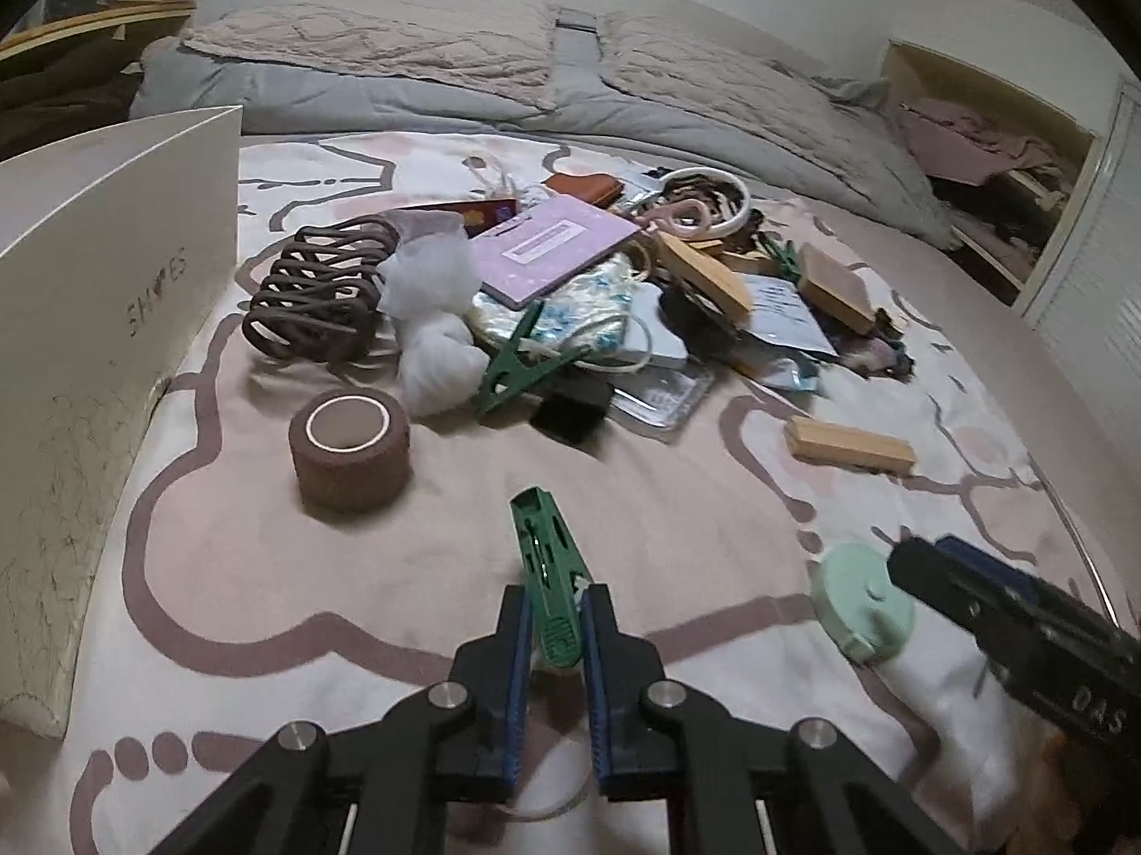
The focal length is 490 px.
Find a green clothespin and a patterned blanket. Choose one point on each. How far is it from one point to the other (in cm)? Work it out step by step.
Green clothespin: at (558, 575), depth ≈ 12.3 cm
Patterned blanket: at (240, 614), depth ≈ 12.3 cm
Gap in the image plane ≈ 9.8 cm
Depth gap = 12.3 - 12.3 = 0.0 cm
Distance = √(gap in the image plane² + depth gap²) = √(9.8² + 0.0²) = 9.8 cm
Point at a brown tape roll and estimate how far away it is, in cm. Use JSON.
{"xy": [350, 439], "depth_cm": 15.3}
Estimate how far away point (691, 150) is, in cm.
74.7
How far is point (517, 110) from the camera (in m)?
0.642
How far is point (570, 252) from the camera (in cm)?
23.7
